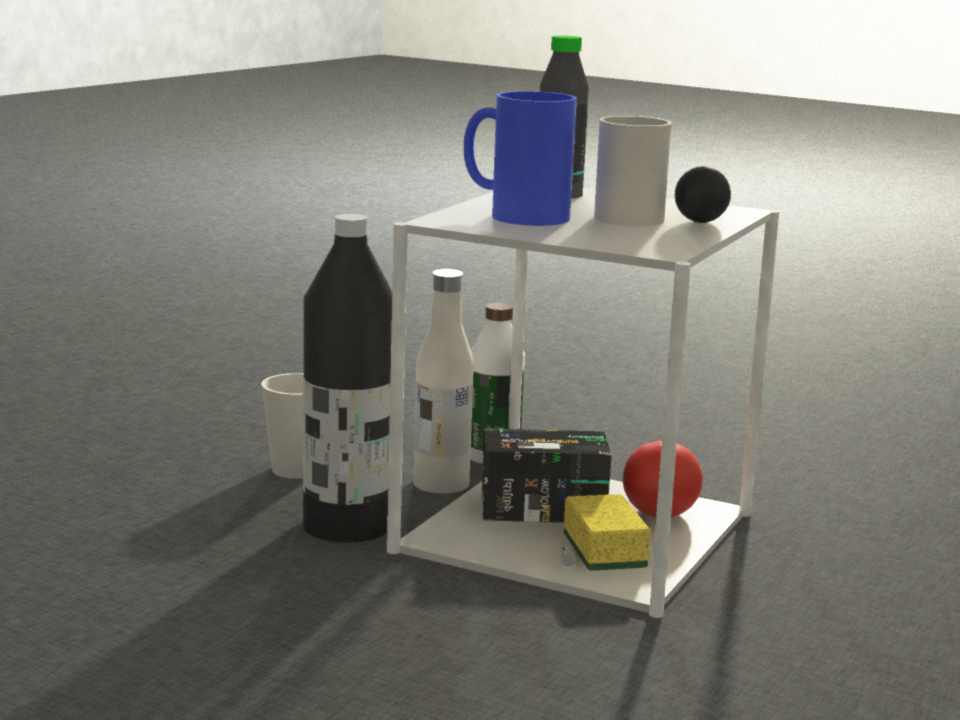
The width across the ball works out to 0.05 m.
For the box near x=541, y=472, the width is 0.13 m.
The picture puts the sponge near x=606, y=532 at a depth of 1.42 m.
